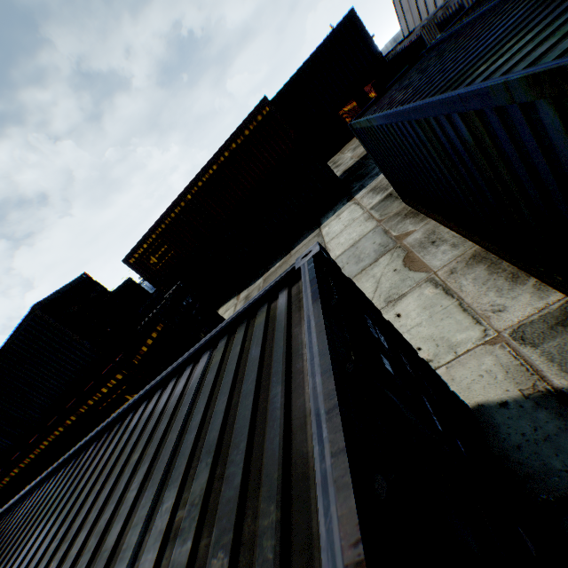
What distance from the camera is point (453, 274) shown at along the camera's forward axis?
543 centimetres

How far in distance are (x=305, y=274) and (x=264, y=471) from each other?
55.5 inches

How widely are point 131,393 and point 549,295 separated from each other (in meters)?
10.9

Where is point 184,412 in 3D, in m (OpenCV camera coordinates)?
(-0.86, 1.11, 2.45)

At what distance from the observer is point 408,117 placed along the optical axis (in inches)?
163

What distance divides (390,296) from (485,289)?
193 cm

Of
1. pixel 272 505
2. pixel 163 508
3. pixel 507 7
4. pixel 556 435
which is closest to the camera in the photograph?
pixel 272 505

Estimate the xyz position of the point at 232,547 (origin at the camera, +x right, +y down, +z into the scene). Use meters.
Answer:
(-0.21, 1.06, 1.14)

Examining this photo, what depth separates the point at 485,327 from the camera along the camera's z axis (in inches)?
167

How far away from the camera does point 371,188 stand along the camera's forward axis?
12.5 meters

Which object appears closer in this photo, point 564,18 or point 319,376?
point 319,376

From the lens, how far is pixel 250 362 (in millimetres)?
2188

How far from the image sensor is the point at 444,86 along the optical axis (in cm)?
386

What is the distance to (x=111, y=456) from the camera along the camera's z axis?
3.10 meters

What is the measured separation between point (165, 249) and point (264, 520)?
56.9 ft

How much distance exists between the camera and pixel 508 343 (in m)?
3.84

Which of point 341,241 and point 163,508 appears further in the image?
point 341,241

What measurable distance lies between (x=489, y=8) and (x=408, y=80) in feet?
5.71

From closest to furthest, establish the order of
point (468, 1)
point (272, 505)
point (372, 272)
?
point (272, 505) → point (372, 272) → point (468, 1)

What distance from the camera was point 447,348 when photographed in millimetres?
4445

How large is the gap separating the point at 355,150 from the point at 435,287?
1909cm

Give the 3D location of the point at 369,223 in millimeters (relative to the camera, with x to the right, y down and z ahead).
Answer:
(3025, -2147, 10031)

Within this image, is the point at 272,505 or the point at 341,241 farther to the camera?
the point at 341,241
